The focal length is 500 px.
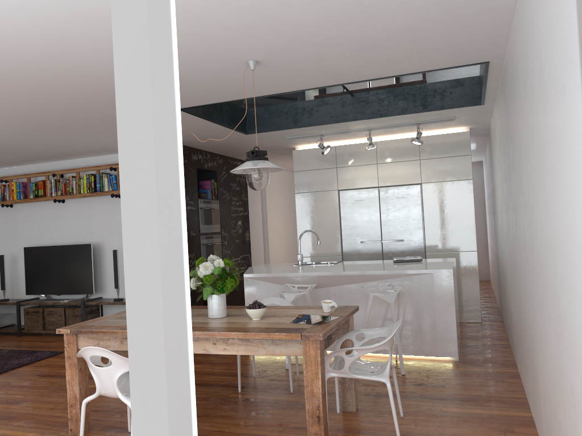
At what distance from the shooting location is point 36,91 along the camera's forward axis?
3919 millimetres

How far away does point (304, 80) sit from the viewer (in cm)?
404

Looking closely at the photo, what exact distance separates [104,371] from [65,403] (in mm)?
1511

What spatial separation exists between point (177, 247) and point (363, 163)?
6.00 meters

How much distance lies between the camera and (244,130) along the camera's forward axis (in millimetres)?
6045

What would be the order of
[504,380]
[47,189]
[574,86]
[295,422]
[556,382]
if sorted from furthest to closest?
[47,189] > [504,380] > [295,422] > [556,382] > [574,86]

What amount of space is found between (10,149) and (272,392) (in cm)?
458

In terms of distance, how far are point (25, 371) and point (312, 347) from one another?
3.82m

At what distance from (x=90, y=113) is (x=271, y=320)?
2777 mm

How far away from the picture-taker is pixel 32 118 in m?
4.76

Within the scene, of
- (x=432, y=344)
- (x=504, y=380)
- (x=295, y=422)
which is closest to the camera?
(x=295, y=422)

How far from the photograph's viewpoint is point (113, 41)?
104 centimetres

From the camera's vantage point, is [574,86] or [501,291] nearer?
[574,86]

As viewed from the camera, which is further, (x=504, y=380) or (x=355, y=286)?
(x=355, y=286)

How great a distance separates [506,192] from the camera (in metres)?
4.41

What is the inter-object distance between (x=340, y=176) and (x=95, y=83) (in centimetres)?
386

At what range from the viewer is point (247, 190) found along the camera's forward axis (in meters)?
8.48

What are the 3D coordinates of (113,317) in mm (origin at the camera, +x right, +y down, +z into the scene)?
(-1341, 753, 3806)

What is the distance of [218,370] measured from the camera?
4863 mm

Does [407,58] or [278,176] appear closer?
[407,58]

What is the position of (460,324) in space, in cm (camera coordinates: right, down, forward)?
(214, 134, 635)

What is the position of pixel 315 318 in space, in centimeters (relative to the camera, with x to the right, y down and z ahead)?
(15, 64, 318)

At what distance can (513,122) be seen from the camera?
3391 mm
